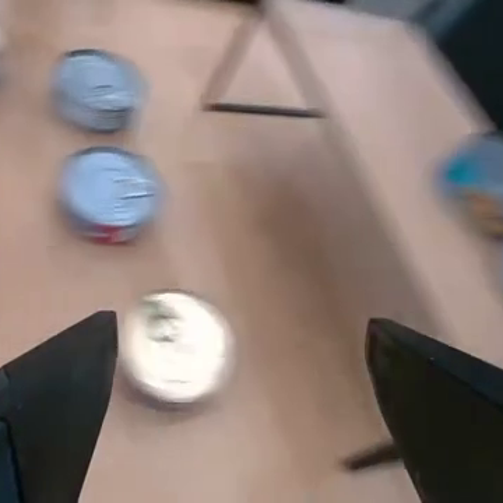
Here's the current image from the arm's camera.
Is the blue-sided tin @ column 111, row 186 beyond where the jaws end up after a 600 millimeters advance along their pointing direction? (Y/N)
N

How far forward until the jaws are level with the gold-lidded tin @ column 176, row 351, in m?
Close to 0.182 meters.

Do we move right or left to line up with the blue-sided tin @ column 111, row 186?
I'd say left.

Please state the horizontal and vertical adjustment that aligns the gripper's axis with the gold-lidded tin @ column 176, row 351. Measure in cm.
Shift 3.1 centimeters left and 12.3 centimeters down.

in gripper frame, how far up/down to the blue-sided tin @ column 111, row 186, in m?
The gripper should go 0.027 meters down.

